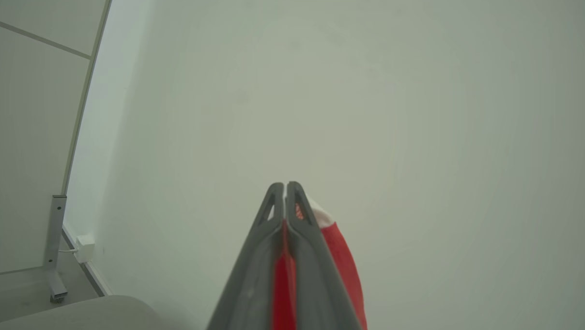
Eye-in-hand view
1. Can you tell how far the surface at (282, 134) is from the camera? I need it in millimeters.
The surface at (282, 134) sits about 495 millimeters away.
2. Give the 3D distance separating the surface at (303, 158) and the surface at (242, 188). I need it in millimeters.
Roughly 161 millimeters.
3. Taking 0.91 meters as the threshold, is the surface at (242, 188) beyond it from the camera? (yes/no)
No.
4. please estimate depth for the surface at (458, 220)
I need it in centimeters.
I'd say 34.9 centimeters.
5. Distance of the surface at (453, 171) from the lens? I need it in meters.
I'd estimate 0.357 meters.
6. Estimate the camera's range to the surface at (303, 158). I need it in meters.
Approximately 0.469 meters.
